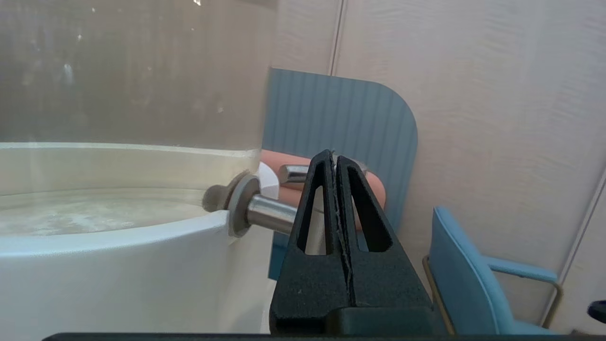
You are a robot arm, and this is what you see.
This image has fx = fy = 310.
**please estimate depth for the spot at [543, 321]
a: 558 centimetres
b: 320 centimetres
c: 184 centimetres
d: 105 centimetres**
d

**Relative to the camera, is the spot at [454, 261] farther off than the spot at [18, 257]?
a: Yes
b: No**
a

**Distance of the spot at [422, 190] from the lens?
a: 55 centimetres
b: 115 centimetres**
b

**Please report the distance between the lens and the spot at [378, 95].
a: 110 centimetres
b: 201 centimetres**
a

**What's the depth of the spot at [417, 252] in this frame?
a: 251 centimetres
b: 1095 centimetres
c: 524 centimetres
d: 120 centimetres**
d

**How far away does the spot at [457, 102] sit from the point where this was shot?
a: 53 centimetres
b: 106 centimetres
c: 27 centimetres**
b

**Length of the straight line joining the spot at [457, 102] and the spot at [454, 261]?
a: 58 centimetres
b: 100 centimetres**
a

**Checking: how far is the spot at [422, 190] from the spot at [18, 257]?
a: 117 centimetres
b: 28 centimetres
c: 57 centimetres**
a

